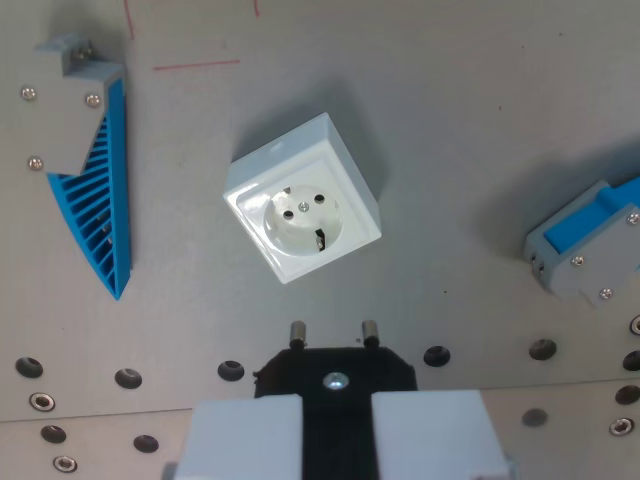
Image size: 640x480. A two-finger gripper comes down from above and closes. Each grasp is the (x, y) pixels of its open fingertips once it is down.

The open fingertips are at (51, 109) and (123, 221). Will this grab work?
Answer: No

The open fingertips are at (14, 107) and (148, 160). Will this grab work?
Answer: Yes

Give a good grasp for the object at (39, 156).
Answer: [[22, 164], [155, 171]]

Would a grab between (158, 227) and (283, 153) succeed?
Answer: No

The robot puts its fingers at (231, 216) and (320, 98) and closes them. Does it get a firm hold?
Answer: Yes

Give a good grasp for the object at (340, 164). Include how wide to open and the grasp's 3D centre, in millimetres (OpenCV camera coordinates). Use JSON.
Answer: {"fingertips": [[239, 228], [372, 159]], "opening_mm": 84, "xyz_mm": [-11, -28, 331]}

